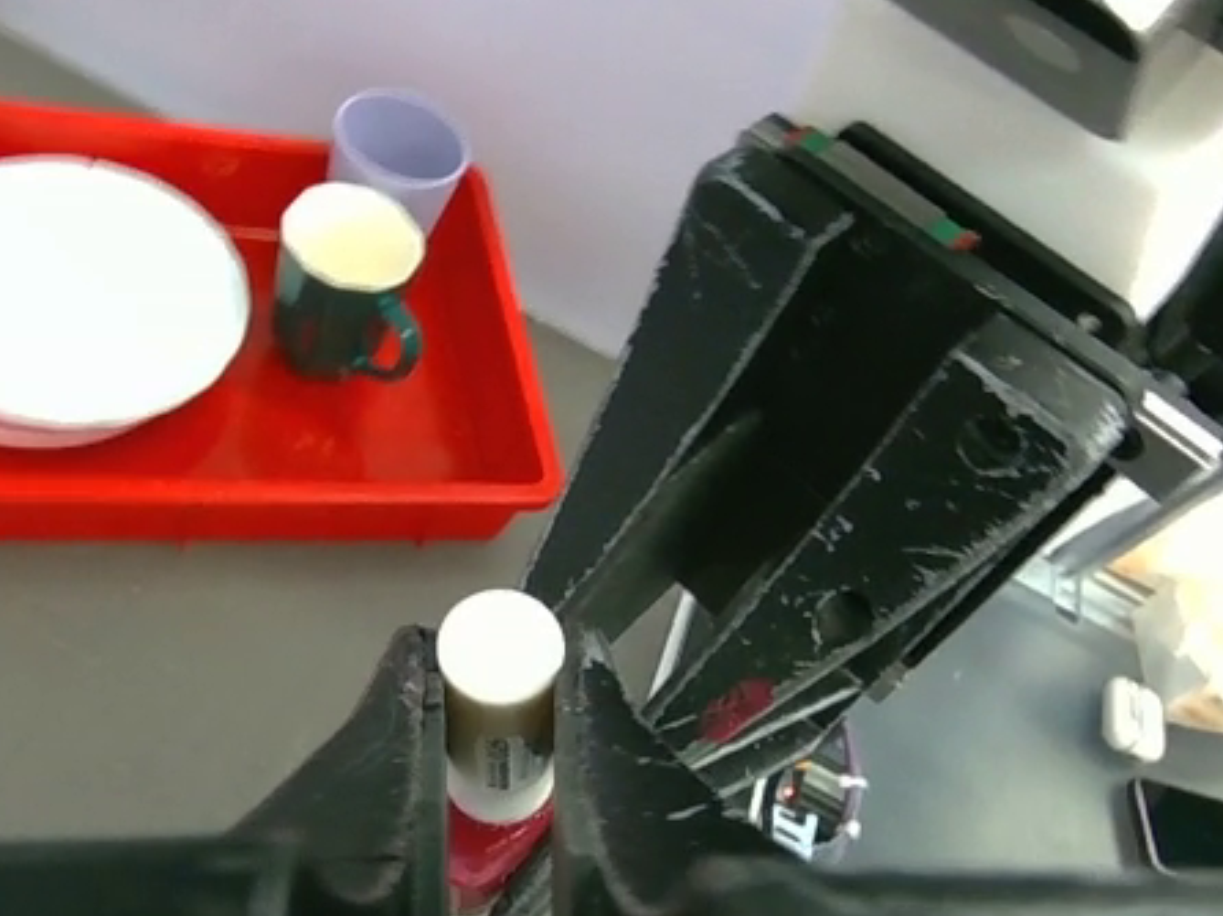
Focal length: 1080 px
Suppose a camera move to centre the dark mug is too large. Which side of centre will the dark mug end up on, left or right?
right
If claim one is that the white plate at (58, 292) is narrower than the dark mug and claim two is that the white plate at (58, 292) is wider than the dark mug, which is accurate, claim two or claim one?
claim two
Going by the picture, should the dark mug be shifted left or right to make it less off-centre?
right
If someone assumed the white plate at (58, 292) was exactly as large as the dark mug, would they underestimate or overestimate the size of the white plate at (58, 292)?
underestimate
